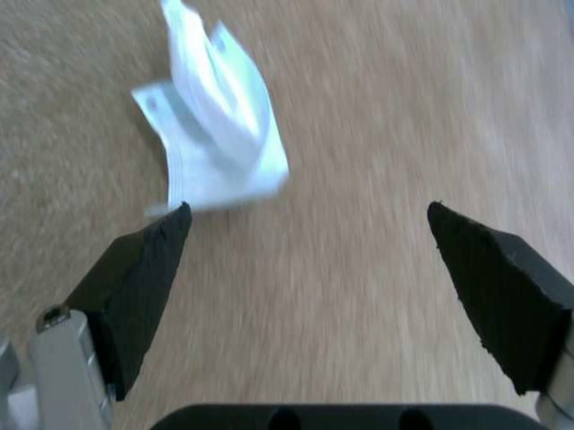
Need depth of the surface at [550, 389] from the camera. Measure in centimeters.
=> roughly 7.3 centimeters
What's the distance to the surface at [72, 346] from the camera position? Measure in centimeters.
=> roughly 6.4 centimeters
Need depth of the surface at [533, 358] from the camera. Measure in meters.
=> roughly 0.077 meters
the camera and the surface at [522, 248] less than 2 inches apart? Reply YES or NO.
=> NO
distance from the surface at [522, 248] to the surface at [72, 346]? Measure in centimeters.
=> roughly 12.3 centimeters
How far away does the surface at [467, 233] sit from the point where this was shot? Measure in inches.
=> roughly 3.9 inches
